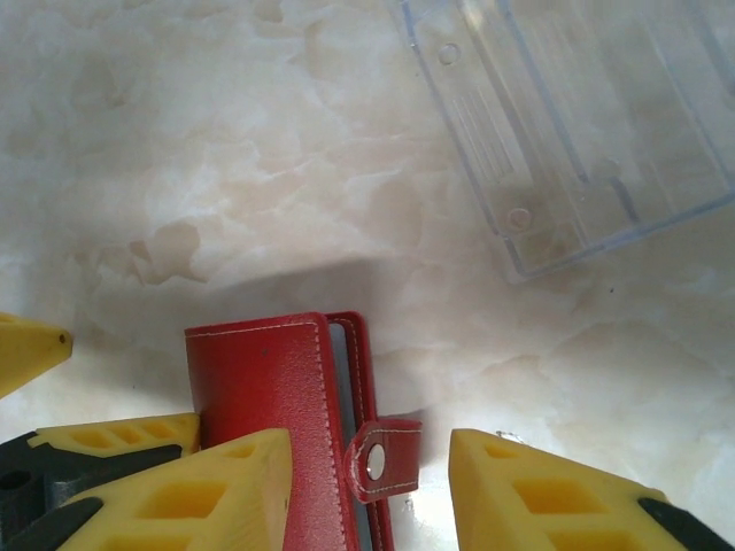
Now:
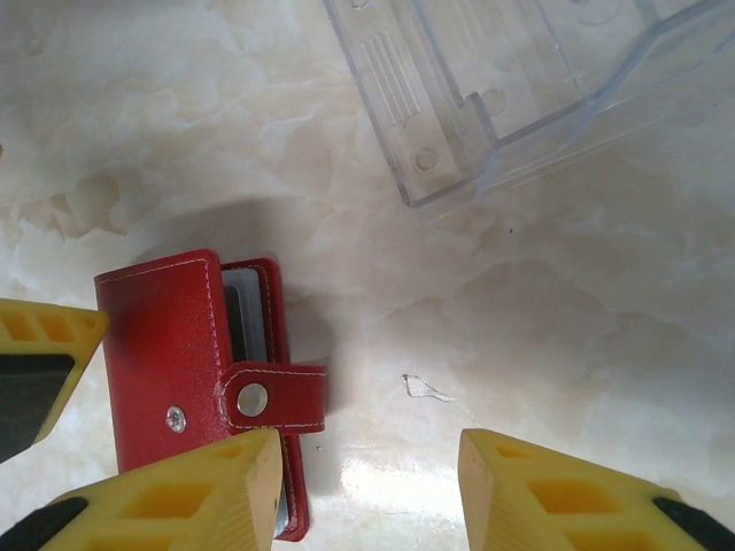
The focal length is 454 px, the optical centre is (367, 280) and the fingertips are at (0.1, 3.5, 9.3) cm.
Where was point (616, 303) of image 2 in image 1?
[726, 367]
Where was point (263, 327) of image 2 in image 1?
[350, 382]
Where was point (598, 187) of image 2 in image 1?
[708, 249]
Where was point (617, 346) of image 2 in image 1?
[728, 409]
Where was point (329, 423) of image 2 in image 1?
[418, 477]
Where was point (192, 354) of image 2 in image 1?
[299, 413]
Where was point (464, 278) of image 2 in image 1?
[562, 336]
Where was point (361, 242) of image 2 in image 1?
[452, 298]
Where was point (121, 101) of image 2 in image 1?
[201, 151]
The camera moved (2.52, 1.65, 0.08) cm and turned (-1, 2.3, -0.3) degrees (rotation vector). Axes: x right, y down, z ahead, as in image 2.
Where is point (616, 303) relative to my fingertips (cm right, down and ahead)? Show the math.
Match in image 1: (726, 367)
Lens distortion: small
Corrected for the turn = (726, 367) rotated by (1, -2.3, 0.3) degrees = (696, 358)
Shift in x = 696 - 616 = 80 px
Pixels from centre = 696 - 367 = 329 px
Depth = (focal length * move right - pixels from centre * move ahead) / shift = (454 * 2.52 - 329 * 0.08) / 80 = (1144.08 - 26.32) / 80 = 1117.76 / 80 = 14.0 cm
Right of the camera = (x - centre x) * depth / focal length = (616 - 367) * 14.0 / 454 = 7.7 cm
Down from the camera = (y - centre y) * depth / focal length = (303 - 280) * 14.0 / 454 = 0.7 cm
Offset = (right, down, depth) - fingertips = (7.7, 0.7, 14.0) - (0.1, 3.5, 9.3) = (7.6, -2.8, 4.7) cm
If I closed now, would that point be between the fingertips? no
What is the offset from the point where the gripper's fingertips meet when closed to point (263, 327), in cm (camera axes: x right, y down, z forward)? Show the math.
Match in image 1: (350, 382)
Lens distortion: small
Corrected for the turn = (350, 382) rotated by (1, -2.3, 0.3) degrees = (331, 374)
Shift in x = 331 - 263 = 68 px
Pixels from centre = 331 - 367 = -36 px
Depth = (focal length * move right - pixels from centre * move ahead) / shift = (454 * 2.52 - (-36) * 0.08) / 68 = (1144.08 - (-2.88)) / 68 = 1146.96 / 68 = 16.9 cm
Right of the camera = (x - centre x) * depth / focal length = (263 - 367) * 16.9 / 454 = -3.9 cm
Down from the camera = (y - centre y) * depth / focal length = (327 - 280) * 16.9 / 454 = 1.7 cm
Offset = (right, down, depth) - fingertips = (-3.9, 1.7, 16.9) - (0.1, 3.5, 9.3) = (-4.0, -1.8, 7.6) cm
If I closed now, would that point be between the fingertips? no
